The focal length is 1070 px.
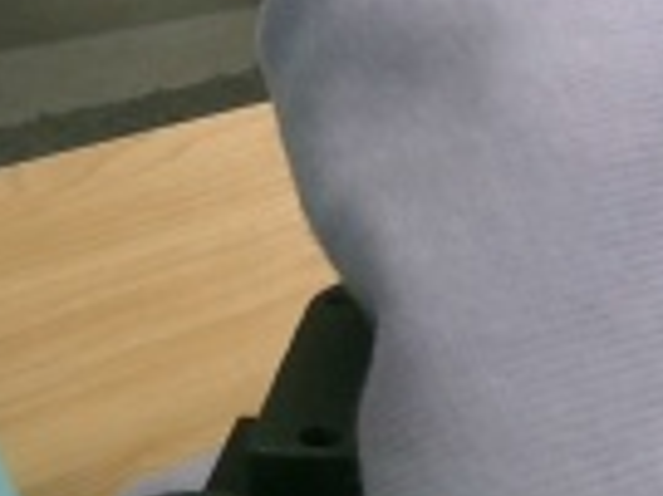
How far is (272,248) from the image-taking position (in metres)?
0.423

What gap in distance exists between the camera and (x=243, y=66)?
166.8 cm

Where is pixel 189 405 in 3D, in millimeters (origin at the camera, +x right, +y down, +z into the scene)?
(-46, 52, 360)

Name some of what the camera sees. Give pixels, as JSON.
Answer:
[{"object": "cloth", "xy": [611, 346]}]

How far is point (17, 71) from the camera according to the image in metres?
1.630

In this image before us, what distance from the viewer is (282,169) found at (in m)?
0.464

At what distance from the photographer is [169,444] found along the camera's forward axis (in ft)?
1.139

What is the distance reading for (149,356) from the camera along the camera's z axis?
377 mm

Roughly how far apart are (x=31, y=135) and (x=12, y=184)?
3.586ft

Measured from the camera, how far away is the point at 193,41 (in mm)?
1712

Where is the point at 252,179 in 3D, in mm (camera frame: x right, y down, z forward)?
(-31, -29, 459)

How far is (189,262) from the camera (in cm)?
41.6

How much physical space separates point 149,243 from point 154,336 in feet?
0.171
